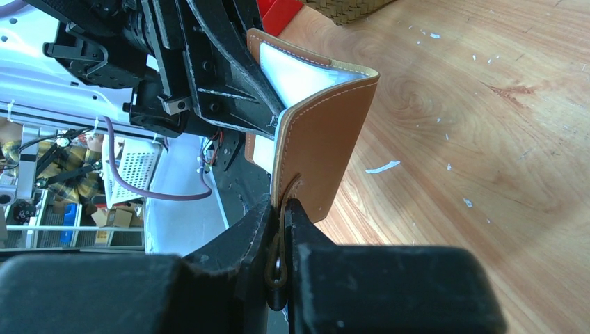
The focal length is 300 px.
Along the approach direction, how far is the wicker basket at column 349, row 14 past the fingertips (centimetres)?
20.4 centimetres
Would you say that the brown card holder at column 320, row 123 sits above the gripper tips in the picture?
Yes
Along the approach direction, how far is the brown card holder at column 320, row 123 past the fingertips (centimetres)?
1.5 centimetres
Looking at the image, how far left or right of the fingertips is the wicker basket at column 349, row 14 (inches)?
2.3 inches right
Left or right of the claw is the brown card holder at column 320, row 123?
Right
